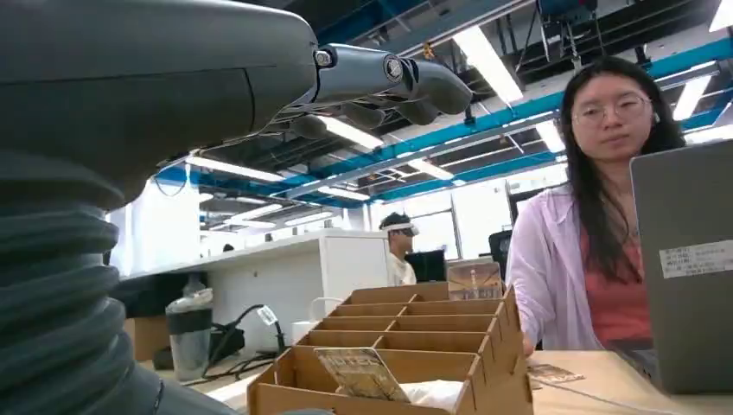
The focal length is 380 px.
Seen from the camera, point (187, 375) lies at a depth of 73.5 centimeters.
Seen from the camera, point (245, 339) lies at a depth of 98.0 centimeters.
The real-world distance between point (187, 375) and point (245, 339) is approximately 24.8 centimeters.
